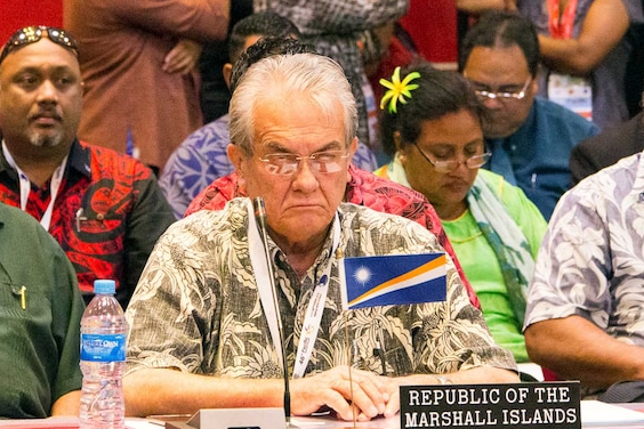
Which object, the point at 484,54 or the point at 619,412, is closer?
the point at 619,412

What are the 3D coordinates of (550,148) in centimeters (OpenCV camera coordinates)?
(81, -23, 862)

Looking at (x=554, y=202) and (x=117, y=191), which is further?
(x=554, y=202)

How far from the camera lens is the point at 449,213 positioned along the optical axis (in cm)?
750

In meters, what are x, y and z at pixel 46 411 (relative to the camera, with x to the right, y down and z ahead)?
(-0.61, 0.43, 5.34)

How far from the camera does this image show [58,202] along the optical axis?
7.12 metres

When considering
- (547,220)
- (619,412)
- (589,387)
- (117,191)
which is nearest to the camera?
(619,412)

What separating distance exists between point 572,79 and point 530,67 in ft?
2.95

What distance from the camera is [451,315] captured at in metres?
4.78

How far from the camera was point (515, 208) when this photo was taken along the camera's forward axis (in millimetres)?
7710

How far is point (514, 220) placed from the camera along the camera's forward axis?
25.0ft

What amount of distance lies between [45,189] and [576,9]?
10.3 ft

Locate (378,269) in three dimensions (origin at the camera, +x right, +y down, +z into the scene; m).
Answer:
(0.10, 0.09, 4.15)

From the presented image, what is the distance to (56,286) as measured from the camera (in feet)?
18.0

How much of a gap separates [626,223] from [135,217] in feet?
5.33

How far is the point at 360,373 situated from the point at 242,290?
425 millimetres

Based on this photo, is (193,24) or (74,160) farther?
(193,24)

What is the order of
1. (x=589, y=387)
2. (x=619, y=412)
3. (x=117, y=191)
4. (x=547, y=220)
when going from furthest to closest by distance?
(x=547, y=220)
(x=117, y=191)
(x=589, y=387)
(x=619, y=412)

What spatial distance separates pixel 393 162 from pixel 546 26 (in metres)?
2.30

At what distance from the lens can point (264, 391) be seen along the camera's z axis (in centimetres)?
433

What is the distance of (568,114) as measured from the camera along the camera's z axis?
28.9ft

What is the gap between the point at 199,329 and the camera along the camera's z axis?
15.4ft

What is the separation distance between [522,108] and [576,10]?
1286mm
